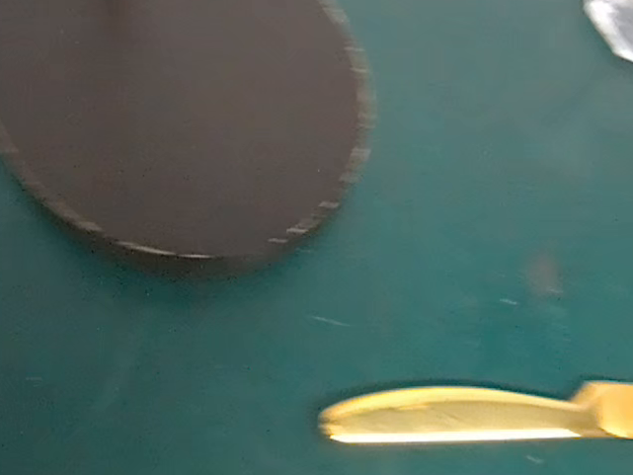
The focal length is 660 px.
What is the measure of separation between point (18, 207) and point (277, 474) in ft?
0.365

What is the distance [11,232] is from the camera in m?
0.219

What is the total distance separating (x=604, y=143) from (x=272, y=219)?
0.510ft

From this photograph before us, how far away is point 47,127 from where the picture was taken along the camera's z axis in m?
0.217

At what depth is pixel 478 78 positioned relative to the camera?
280mm

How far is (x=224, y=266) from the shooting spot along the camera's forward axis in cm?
21.6

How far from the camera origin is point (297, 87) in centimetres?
23.9

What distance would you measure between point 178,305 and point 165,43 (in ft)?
0.264

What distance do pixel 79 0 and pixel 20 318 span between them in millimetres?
97

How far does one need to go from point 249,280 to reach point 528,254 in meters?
0.108

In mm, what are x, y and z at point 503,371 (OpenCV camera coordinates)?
(68, 46, 229)

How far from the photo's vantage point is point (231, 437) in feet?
0.669

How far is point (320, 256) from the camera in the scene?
0.771ft

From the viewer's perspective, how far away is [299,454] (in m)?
0.206

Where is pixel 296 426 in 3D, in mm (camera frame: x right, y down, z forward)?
(-5, 57, 209)

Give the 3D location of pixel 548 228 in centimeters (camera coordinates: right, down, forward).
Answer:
(9.4, -0.3, 25.8)

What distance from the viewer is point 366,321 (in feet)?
0.748

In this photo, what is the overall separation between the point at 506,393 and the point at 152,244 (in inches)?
4.96
